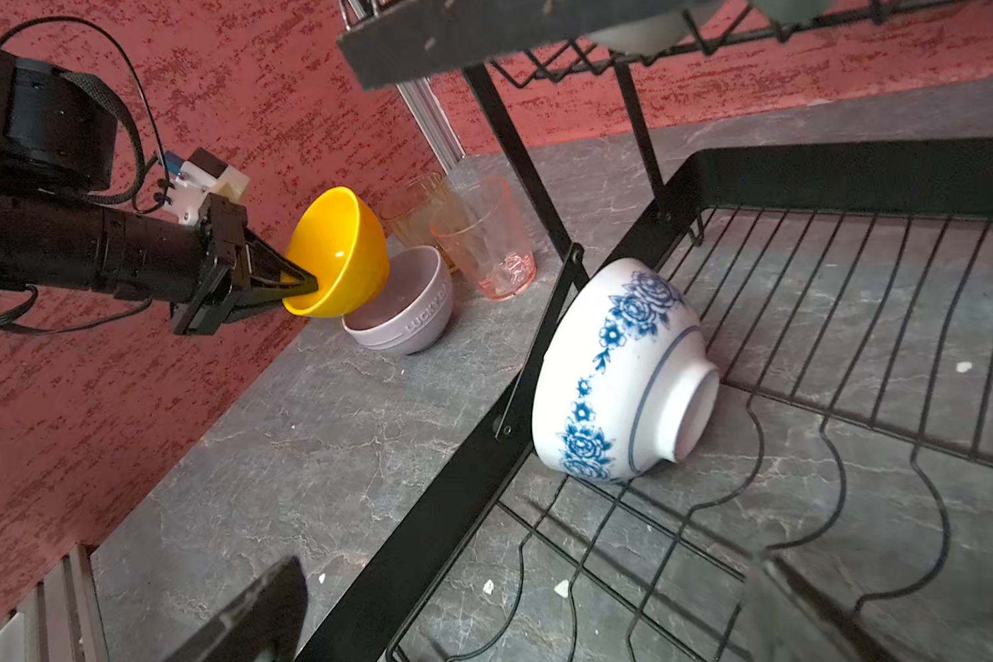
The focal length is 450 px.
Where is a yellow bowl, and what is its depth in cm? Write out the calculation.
Position in the image: (338, 237)
Edge pixels: (334, 316), (342, 187)
Size in the image = √((342 - 334)² + (316 - 187)²) = 129 px
Real size ≈ 11.4 cm
Distance from the camera = focal length × real size / size in the image = 450 × 11.4 / 129 = 39.8 cm
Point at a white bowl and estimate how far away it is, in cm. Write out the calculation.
Position in the image: (626, 390)
Edge pixels: (584, 476), (673, 289)
Size in the image = √((673 - 584)² + (476 - 289)²) = 207 px
Real size ≈ 9.5 cm
Distance from the camera = focal length × real size / size in the image = 450 × 9.5 / 207 = 20.7 cm
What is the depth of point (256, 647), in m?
0.080
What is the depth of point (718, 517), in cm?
23.9
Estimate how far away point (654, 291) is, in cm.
21.6
